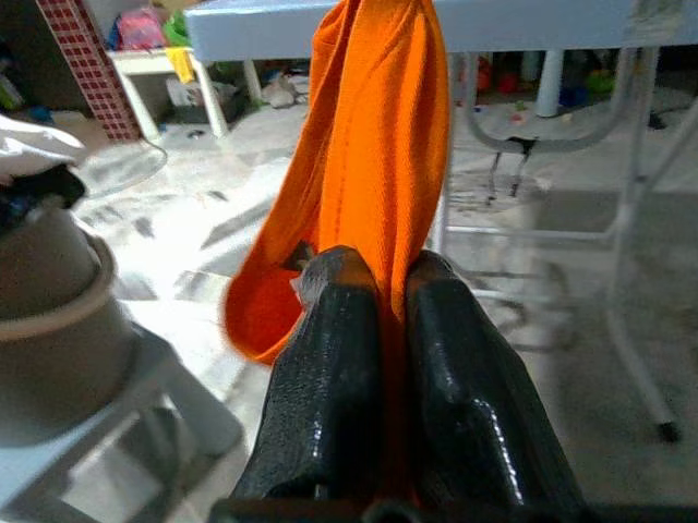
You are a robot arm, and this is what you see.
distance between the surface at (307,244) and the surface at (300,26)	29.5cm.
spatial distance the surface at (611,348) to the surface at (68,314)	92.7cm.
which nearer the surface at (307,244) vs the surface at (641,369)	The surface at (307,244).
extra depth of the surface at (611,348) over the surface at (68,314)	35.8cm.
